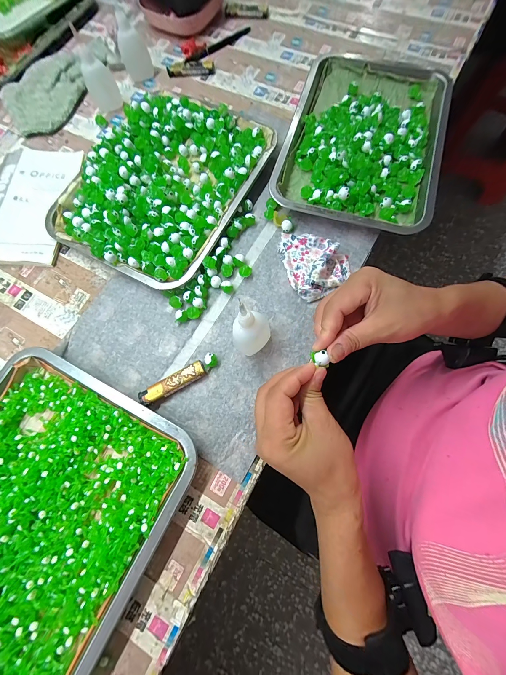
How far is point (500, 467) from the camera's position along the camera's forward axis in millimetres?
182

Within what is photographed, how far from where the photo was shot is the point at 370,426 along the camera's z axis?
0.331 m

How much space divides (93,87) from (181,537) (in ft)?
2.090

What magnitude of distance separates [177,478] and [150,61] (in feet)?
2.097

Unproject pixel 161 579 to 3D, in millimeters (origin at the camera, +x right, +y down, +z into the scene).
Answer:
(-91, 242, 266)

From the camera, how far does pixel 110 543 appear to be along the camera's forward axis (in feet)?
0.840

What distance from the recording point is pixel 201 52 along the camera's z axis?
1.501 feet

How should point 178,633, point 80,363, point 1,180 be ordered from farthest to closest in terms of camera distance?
1. point 1,180
2. point 80,363
3. point 178,633

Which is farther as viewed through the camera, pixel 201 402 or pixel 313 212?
pixel 313 212

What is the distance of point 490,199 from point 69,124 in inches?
51.54

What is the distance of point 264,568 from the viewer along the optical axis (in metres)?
0.838

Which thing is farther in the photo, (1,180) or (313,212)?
(1,180)

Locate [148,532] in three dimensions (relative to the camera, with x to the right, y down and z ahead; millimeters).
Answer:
(-101, 189, 258)

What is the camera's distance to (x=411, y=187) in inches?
14.07

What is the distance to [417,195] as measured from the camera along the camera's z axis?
1.142 feet

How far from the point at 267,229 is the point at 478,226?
108.7cm

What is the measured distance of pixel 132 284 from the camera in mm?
359

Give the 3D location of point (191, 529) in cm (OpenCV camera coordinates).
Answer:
(-6.3, 19.8, 27.6)

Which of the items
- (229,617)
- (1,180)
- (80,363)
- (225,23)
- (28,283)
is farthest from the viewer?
(229,617)

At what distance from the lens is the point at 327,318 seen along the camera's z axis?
23.8cm

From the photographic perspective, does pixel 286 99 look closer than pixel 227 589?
Yes

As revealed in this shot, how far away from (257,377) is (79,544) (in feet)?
0.812

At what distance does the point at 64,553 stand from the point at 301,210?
465mm
